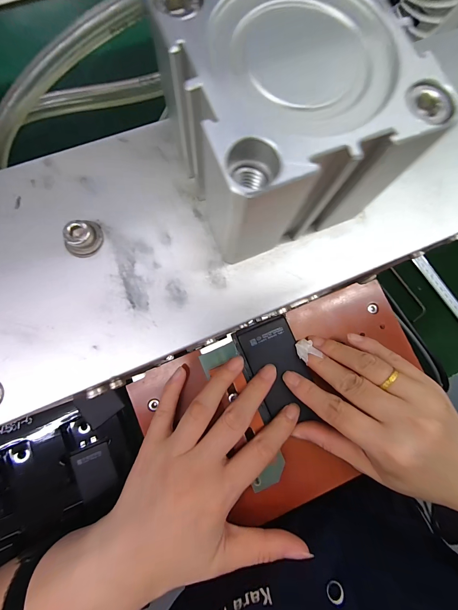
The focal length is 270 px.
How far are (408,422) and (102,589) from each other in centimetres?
21.2

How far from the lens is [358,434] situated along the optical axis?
0.558ft

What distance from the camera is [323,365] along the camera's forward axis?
19.9cm

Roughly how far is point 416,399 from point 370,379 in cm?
2.7

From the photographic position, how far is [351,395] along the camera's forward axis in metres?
0.18

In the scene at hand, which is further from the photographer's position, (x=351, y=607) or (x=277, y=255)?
(x=351, y=607)

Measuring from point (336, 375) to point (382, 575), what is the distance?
16.6 cm

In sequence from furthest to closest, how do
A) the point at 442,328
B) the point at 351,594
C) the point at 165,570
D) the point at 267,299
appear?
the point at 442,328 > the point at 351,594 > the point at 165,570 > the point at 267,299

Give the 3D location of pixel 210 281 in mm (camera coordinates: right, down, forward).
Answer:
(-6, -8, 89)

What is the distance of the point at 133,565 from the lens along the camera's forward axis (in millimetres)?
163

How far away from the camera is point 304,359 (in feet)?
0.68

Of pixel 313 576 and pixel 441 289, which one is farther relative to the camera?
pixel 441 289

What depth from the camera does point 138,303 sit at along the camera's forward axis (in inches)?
3.38

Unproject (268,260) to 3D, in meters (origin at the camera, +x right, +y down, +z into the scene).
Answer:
(0.013, -0.015, 0.090)

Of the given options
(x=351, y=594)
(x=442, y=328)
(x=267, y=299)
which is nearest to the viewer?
(x=267, y=299)

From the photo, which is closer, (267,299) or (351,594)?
(267,299)

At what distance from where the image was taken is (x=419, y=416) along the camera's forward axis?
0.16 metres

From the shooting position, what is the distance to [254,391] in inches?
7.52

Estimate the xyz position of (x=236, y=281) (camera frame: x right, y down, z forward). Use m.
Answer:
(0.002, -0.008, 0.089)

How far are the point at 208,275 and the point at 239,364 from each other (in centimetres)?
12.1

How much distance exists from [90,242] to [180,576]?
0.20 metres

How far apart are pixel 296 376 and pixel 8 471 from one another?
1.044 feet

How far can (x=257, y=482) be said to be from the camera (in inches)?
7.74
